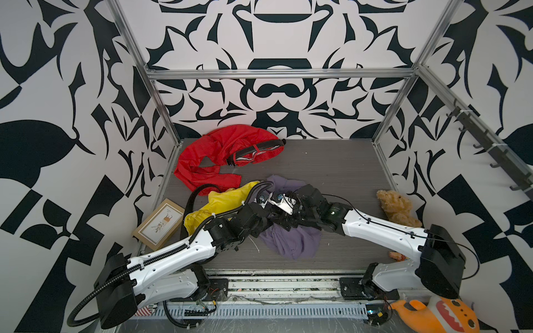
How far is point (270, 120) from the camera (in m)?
1.162
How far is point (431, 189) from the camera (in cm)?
86.2
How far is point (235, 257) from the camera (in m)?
0.825
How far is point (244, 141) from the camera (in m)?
1.057
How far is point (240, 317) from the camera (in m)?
0.704
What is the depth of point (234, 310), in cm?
71.9
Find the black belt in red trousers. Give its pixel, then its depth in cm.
(231, 161), 103.7 cm
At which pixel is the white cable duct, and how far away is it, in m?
(253, 310), 0.717 m
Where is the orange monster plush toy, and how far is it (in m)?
(439, 315), 0.649 m
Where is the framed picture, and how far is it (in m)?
(158, 226), 0.895 m
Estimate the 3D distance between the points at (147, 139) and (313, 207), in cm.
83.5
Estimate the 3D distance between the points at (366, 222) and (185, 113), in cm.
99.6
